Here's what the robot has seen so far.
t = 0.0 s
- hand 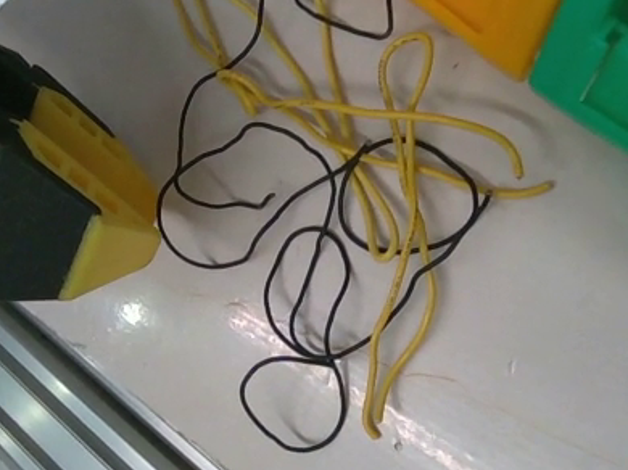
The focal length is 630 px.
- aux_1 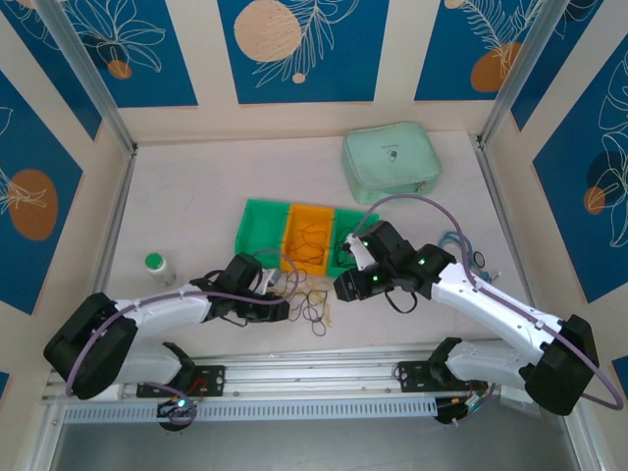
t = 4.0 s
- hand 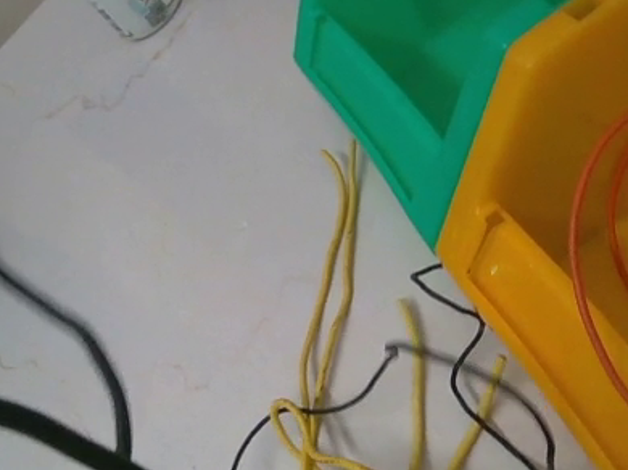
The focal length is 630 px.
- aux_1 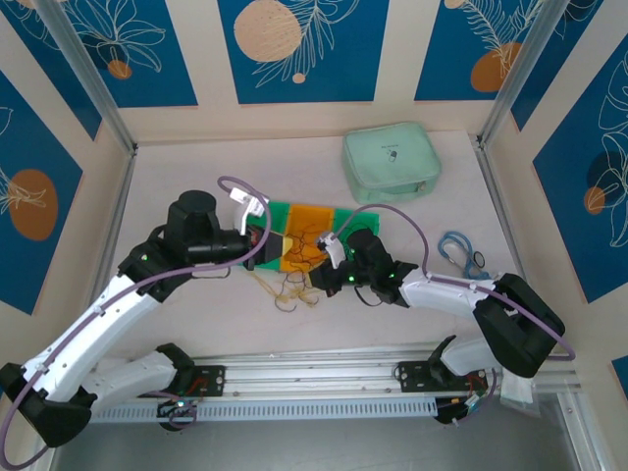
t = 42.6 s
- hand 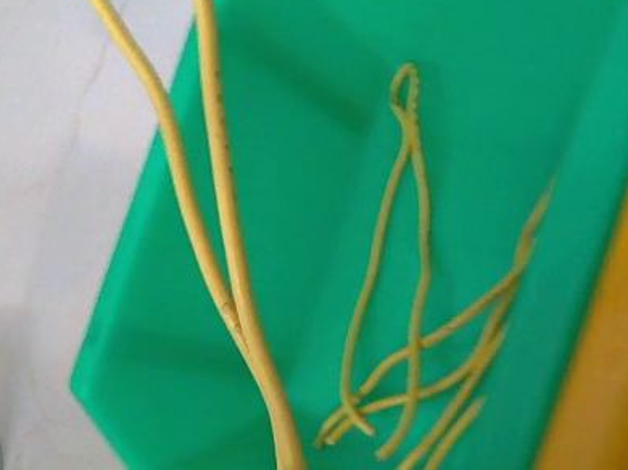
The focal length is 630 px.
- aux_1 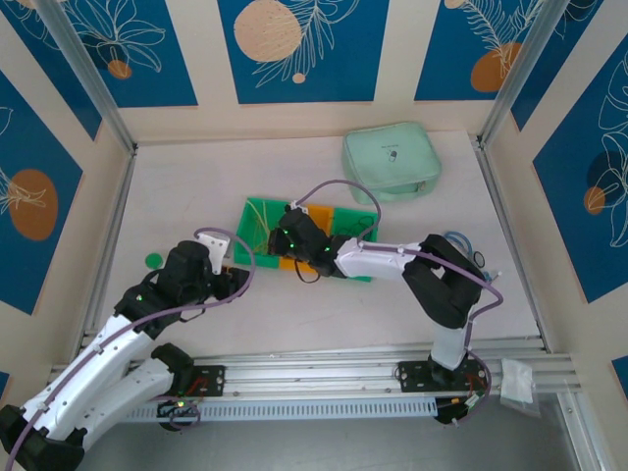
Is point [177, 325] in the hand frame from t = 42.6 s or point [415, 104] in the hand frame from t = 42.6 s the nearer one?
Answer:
point [177, 325] in the hand frame from t = 42.6 s
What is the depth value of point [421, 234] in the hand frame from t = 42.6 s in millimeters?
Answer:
199
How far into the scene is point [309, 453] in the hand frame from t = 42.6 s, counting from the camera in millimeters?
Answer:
201
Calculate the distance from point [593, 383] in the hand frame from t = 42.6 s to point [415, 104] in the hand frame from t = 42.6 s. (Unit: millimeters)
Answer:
139
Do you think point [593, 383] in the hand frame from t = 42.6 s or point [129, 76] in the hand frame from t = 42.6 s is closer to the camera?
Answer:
point [593, 383] in the hand frame from t = 42.6 s
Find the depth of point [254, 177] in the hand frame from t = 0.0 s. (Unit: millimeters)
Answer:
253
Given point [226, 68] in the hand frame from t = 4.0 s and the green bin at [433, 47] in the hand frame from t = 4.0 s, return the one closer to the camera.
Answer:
green bin at [433, 47] in the hand frame from t = 4.0 s
